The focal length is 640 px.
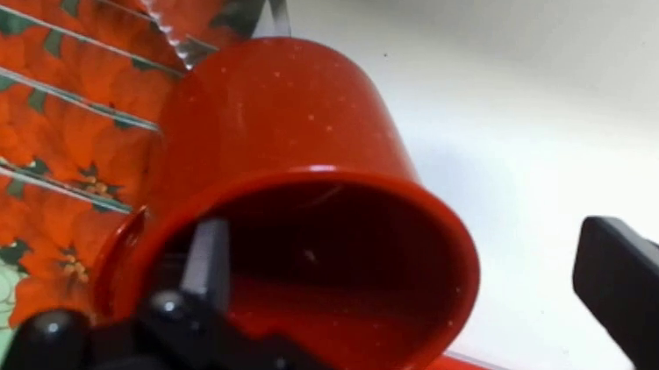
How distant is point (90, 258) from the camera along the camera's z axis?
24.3 cm

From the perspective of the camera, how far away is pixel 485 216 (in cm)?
27.5

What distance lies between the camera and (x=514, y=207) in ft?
0.902

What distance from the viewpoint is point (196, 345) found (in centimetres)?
10.4

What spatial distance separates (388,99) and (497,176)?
5.8 cm

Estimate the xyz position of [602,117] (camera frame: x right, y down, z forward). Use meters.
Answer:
(0.107, -0.027, 0.264)

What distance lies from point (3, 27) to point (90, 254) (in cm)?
8.9

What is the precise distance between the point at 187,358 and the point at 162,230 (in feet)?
0.165

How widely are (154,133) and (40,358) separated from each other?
0.143m

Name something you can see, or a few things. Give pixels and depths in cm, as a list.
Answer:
- red cup [286,104]: 16.8 cm

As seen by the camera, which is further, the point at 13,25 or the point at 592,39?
the point at 592,39

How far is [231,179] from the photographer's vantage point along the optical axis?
14.4 centimetres

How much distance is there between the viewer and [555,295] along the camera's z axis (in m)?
0.296

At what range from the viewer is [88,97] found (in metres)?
0.225

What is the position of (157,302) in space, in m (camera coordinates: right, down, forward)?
(-0.031, 0.021, 0.113)

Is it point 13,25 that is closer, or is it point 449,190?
point 13,25

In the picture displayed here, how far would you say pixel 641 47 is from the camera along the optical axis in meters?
0.254

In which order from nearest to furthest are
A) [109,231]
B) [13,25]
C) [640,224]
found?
1. [13,25]
2. [109,231]
3. [640,224]
